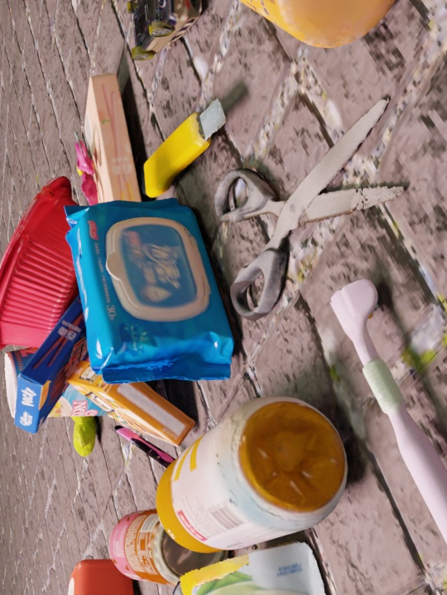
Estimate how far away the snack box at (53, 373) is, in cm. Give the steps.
Edges: (84, 319), (14, 424)
Physical span ≈ 12.0 cm
Span in pixels = √((84 − 14)² + (424 − 319)²) = 126 px
Focal length ≈ 760 px
Distance from the camera = focal length × physical span ÷ span in pixels = 760 × 12.0 ÷ 126 = 72.4 cm
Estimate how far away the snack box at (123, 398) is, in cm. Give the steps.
Edges: (76, 367), (184, 439)
Physical span ≈ 11.0 cm
Span in pixels = √((184 − 76)² + (439 − 367)²) = 130 px
Distance from the camera = focal length × physical span ÷ span in pixels = 760 × 11.0 ÷ 130 = 64.3 cm
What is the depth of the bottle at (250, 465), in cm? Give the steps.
Edges: (160, 478), (347, 478)
Physical span ≈ 11.0 cm
Span in pixels = 347 − 160 = 187 px
Distance from the camera = focal length × physical span ÷ span in pixels = 760 × 11.0 ÷ 187 = 44.7 cm
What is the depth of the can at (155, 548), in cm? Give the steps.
Edges: (124, 516), (206, 566)
Physical span ≈ 7.6 cm
Span in pixels = √((206 − 124)² + (566 − 516)²) = 96 px
Distance from the camera = focal length × physical span ÷ span in pixels = 760 × 7.6 ÷ 96 = 60.2 cm
